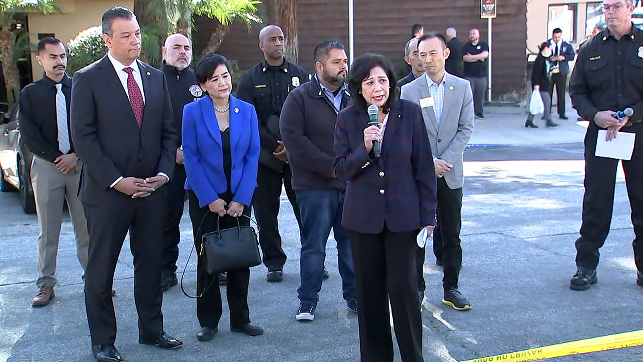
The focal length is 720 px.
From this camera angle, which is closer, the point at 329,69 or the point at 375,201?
the point at 375,201

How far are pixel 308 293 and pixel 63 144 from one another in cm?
226

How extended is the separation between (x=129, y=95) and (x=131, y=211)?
746mm

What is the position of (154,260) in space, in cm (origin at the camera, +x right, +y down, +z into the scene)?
(-112, 53, 481)

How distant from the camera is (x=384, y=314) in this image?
4.22 m

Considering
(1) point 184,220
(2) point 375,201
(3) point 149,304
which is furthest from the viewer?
(1) point 184,220

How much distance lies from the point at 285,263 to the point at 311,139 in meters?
1.73

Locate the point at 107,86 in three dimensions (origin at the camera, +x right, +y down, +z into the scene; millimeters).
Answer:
(-1355, -599, 4555)

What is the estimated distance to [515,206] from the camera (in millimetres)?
8971

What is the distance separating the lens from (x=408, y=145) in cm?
412

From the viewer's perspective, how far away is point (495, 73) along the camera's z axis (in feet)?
62.5

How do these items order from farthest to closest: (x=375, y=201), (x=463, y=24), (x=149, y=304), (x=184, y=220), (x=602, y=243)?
(x=463, y=24) > (x=184, y=220) > (x=602, y=243) > (x=149, y=304) > (x=375, y=201)

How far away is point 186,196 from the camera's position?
8287 mm

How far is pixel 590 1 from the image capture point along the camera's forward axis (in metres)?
20.6

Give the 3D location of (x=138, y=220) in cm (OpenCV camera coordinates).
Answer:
(-120, 26, 472)

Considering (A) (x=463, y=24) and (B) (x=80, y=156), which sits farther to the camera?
(A) (x=463, y=24)

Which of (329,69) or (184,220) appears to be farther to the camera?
(184,220)

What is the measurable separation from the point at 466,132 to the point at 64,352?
10.6 feet

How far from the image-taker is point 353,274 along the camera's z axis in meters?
5.34

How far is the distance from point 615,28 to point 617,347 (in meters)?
2.60

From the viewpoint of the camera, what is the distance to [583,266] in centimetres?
590

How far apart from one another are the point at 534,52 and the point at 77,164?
55.8ft

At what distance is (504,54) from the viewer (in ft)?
61.9
